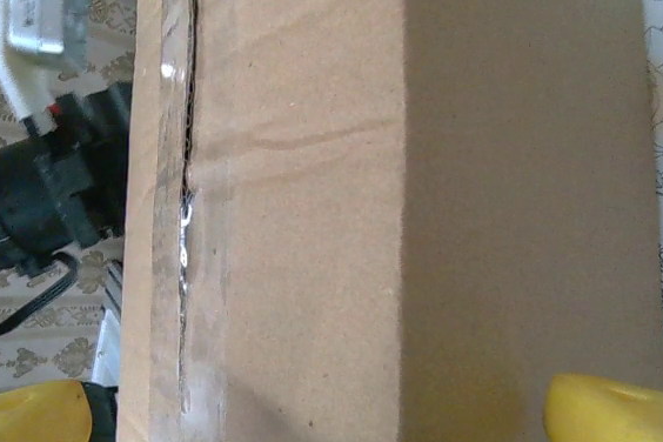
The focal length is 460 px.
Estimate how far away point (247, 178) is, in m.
0.11
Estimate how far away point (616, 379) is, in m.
0.14
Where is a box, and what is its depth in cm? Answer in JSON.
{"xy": [419, 236], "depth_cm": 7.9}
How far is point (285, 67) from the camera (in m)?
0.10
